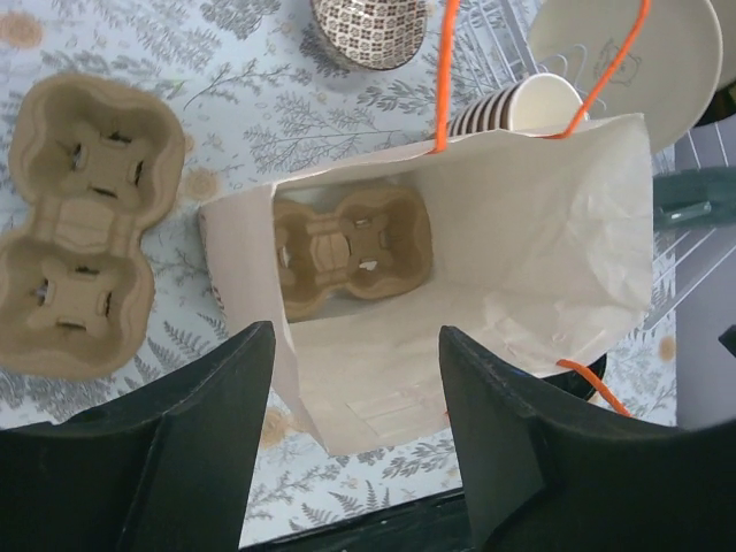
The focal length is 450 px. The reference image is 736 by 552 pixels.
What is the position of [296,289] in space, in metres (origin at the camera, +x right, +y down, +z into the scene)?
(-0.057, 0.008, 0.412)

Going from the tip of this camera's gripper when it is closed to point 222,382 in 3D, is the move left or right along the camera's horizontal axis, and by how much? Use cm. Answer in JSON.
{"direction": "left", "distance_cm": 2.8}

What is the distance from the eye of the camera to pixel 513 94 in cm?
33.9

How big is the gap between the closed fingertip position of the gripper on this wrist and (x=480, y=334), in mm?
202

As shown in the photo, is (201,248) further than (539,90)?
Yes

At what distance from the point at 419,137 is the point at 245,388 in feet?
1.44

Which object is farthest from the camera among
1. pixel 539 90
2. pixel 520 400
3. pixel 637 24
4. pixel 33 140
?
pixel 637 24

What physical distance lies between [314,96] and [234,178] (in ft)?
0.39

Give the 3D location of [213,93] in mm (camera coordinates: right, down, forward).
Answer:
(-134, -172, 414)

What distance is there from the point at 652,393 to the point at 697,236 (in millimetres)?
255

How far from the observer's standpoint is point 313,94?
452 mm

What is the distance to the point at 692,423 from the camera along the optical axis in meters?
0.71

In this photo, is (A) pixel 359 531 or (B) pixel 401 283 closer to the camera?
(B) pixel 401 283

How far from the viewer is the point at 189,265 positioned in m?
0.41

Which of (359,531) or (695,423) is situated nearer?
(359,531)

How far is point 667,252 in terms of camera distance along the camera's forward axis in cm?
67.7

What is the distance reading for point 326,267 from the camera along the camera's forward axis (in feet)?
1.35

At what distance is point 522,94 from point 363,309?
0.23m

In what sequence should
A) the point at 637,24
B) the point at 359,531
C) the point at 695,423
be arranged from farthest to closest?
the point at 695,423 > the point at 359,531 > the point at 637,24

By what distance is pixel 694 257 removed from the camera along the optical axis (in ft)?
2.28

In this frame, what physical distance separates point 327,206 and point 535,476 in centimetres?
38.6

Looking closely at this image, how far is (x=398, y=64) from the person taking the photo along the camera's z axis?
0.42m

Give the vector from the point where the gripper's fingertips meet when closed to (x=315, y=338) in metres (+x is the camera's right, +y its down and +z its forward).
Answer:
(-0.038, 0.035, 0.258)

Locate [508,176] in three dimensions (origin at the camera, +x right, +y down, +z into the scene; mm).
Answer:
(108, -75, 325)

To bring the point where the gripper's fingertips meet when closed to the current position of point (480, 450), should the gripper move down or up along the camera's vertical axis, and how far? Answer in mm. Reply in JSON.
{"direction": "down", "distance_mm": 20}

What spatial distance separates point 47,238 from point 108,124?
0.324 ft

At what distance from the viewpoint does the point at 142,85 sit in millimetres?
390
